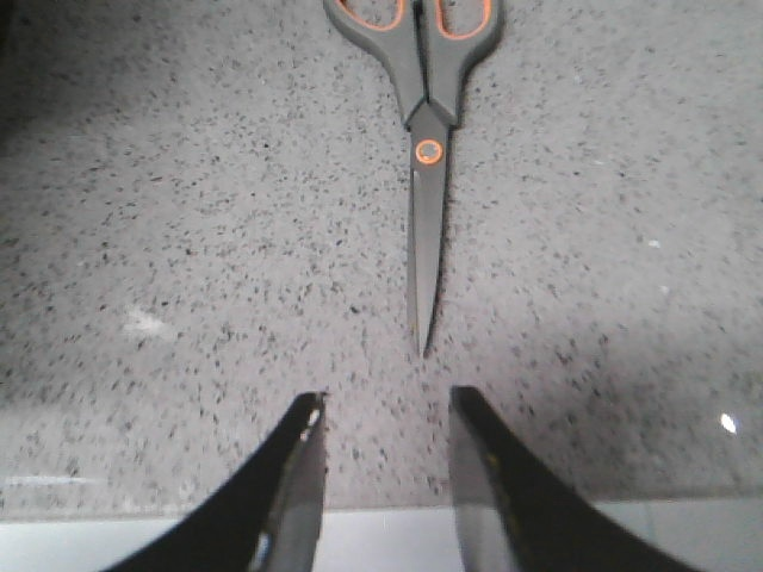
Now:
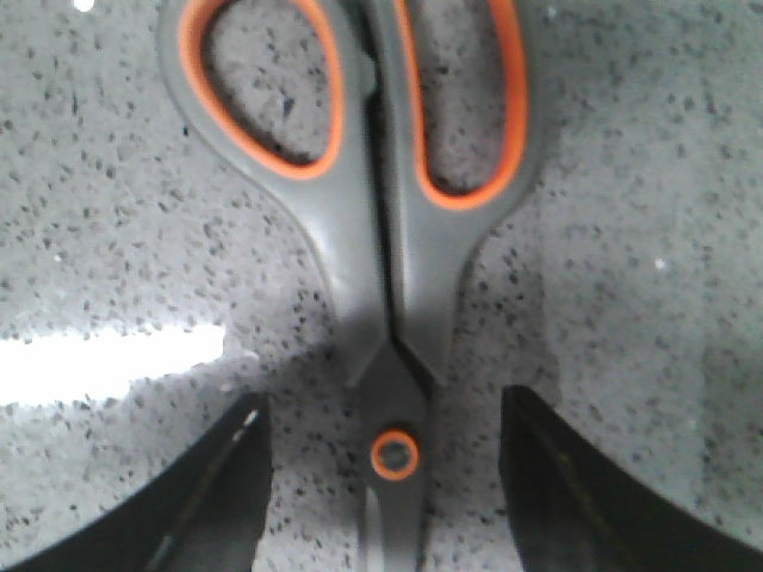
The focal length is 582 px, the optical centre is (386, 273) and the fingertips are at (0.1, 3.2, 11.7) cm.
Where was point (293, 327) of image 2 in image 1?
[376, 110]
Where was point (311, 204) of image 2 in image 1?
[387, 42]
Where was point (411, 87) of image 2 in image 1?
out of view
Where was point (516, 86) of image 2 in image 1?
out of view
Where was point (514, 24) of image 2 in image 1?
out of view
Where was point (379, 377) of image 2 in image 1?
[419, 118]
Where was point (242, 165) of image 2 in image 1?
[354, 27]
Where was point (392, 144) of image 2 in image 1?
[426, 17]
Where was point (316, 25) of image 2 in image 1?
out of view
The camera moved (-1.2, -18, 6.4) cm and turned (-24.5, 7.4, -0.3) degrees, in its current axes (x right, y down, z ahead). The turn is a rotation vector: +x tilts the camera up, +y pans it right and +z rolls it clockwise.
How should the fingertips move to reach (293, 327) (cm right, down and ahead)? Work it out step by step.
In image 1: (376, 110)
Lens distortion: small
Corrected for the turn = (376, 110) rotated by (24.5, -7.4, 0.3) degrees = (288, -223)
Parallax in y = -223 − 327 = -550 px
Pixels from centre = -223 − 273 = -496 px
Depth = (focal length × move down − pixels from centre × move ahead) / parallax = (582 × (-18) − (-496) × 6.4) / (-550) = (-10476 − (-3174.4)) / (-550) = -7301.6 / (-550) = 13.3 cm
Right of the camera = (x − centre x) × depth / focal length = (293 − 386) × 13.3 / 582 = -2.1 cm
Down from the camera = (y − centre y) × depth / focal length = (327 − 273) × 13.3 / 582 = 1.2 cm
From the fingertips = (right, down, depth) − fingertips = (-2.1, 1.2, 13.3) − (0.1, 3.2, 11.7) = (-2.2, -2.0, 1.6) cm
Between the fingers? no
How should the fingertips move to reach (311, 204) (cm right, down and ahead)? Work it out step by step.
In image 1: (387, 42)
Lens distortion: small
Corrected for the turn = (387, 42) rotated by (24.5, -7.4, 0.3) degrees = (300, -338)
Parallax in y = -338 − 204 = -542 px
Pixels from centre = -338 − 273 = -611 px
Depth = (focal length × move down − pixels from centre × move ahead) / parallax = (582 × (-18) − (-611) × 6.4) / (-542) = (-10476 − (-3910.4)) / (-542) = -6565.6 / (-542) = 12.1 cm
Right of the camera = (x − centre x) × depth / focal length = (311 − 386) × 12.1 / 582 = -1.6 cm
Down from the camera = (y − centre y) × depth / focal length = (204 − 273) × 12.1 / 582 = -1.4 cm
From the fingertips = (right, down, depth) − fingertips = (-1.6, -1.4, 12.1) − (0.1, 3.2, 11.7) = (-1.7, -4.6, 0.4) cm
Between the fingers? no
